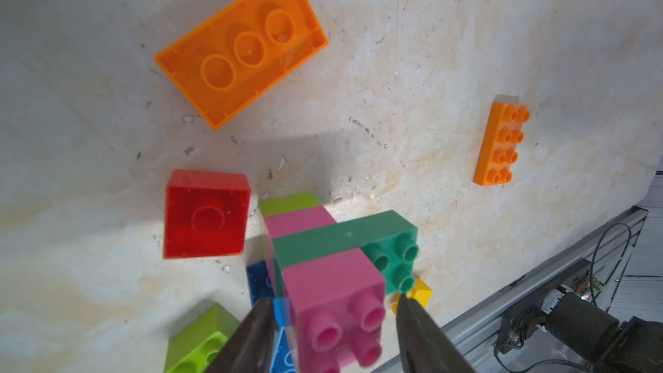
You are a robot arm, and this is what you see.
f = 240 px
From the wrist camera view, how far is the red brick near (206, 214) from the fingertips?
Approximately 63 millimetres

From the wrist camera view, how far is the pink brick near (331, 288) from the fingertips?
Approximately 23 millimetres

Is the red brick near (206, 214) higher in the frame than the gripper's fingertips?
Yes

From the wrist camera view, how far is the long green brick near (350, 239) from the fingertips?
Approximately 25 millimetres

